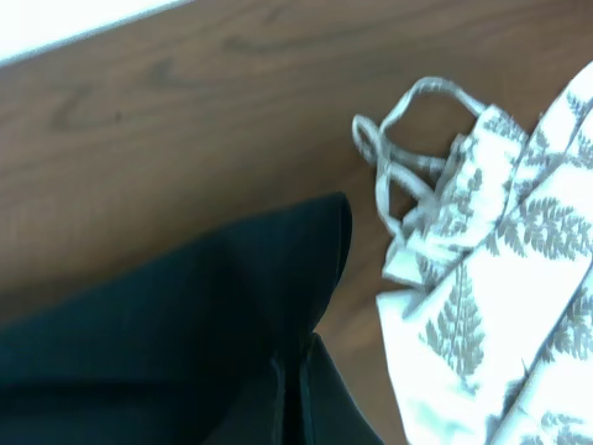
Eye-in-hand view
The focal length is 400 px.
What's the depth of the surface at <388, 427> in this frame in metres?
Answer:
That's 0.247 meters.
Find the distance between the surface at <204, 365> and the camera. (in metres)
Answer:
I'd say 0.229 meters.
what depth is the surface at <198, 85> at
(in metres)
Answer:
It's roughly 0.347 meters from the lens.
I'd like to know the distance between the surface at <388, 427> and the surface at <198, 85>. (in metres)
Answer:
~0.301 meters
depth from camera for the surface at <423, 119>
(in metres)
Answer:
Roughly 0.316 meters from the viewpoint.
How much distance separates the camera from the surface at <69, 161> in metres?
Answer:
The camera is 0.333 meters from the surface at <69, 161>.
